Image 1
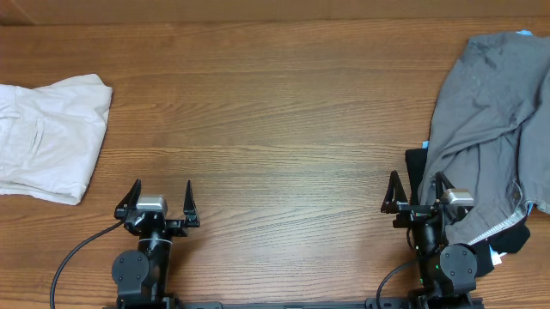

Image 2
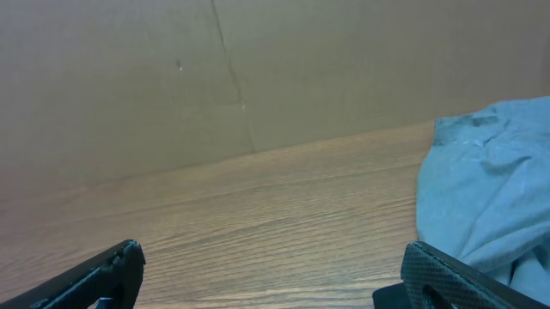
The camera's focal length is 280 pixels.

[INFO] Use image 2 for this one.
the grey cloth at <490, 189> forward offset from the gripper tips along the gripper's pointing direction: 19.5 centimeters
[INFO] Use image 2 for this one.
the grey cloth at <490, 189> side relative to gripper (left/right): right
